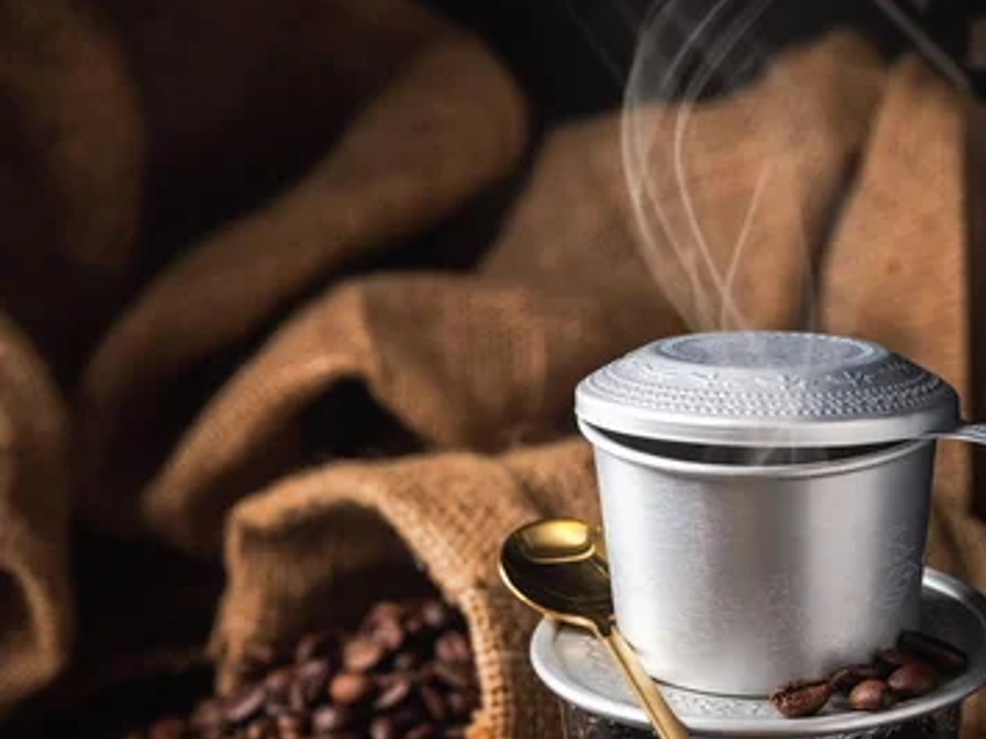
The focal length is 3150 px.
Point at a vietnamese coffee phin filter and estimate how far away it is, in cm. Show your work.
Location: (765, 501)
Endpoints: (620, 623), (920, 368)
Apparent size = sqrt((920 - 620)^2 + (623 - 368)^2) = 394 px
Physical size: about 7.2 cm
Distance from the camera = focal length * physical size / apparent size = 3150 * 7.2 / 394 = 57.6 cm
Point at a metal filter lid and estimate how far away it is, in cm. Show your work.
Location: (767, 393)
Endpoints: (579, 387), (956, 398)
Apparent size = sqrt((956 - 579)^2 + (398 - 387)^2) = 377 px
Physical size: about 6.9 cm
Distance from the camera = focal length * physical size / apparent size = 3150 * 6.9 / 377 = 57.7 cm
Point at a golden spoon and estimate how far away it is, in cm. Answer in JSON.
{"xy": [590, 604], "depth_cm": 62.0}
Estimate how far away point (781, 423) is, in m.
0.562
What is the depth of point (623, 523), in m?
0.589
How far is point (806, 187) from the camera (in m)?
0.852
